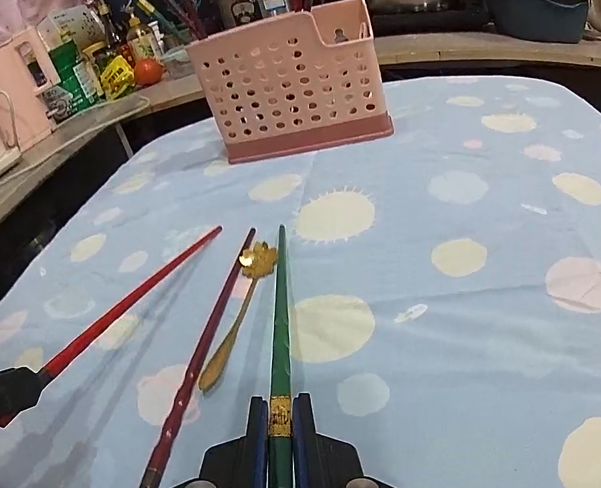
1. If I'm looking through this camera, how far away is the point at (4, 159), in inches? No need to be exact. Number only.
23
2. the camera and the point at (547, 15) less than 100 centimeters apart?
yes
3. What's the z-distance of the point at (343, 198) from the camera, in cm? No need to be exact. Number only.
33
